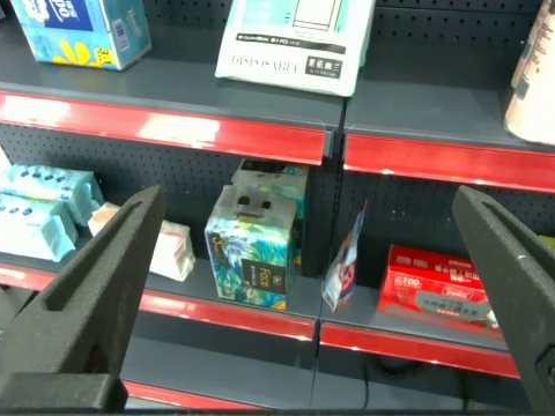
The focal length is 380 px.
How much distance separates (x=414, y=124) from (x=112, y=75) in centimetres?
39.3

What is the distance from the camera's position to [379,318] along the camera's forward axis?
69.0 centimetres

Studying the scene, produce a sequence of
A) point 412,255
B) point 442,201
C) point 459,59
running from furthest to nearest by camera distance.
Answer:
point 442,201
point 412,255
point 459,59

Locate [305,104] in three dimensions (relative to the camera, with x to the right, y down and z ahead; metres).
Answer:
(0.034, -0.123, 0.452)

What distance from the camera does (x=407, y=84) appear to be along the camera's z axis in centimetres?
50.4

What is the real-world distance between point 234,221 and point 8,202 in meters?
0.514

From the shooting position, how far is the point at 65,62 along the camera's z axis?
531mm

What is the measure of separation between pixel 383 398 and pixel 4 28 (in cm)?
111.6

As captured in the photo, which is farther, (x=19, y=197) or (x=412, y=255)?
(x=19, y=197)

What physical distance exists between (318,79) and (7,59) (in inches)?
17.60

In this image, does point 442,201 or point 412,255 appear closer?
point 412,255

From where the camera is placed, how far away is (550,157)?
38.8cm

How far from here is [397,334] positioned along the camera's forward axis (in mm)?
669

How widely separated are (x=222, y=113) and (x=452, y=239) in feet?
2.016

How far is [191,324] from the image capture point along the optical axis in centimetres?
107.4

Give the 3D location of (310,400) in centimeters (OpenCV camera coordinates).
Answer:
(8.3, 48.1, 93.2)

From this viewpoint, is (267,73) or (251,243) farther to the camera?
(251,243)

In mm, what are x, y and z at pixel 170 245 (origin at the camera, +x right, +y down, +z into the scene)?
(-195, 70, 695)

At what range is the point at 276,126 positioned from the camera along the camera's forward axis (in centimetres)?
42.8

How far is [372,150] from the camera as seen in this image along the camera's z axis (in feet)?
1.377

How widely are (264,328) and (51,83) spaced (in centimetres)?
51.4

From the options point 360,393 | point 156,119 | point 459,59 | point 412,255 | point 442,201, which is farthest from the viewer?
point 360,393

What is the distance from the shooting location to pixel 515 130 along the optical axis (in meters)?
0.407
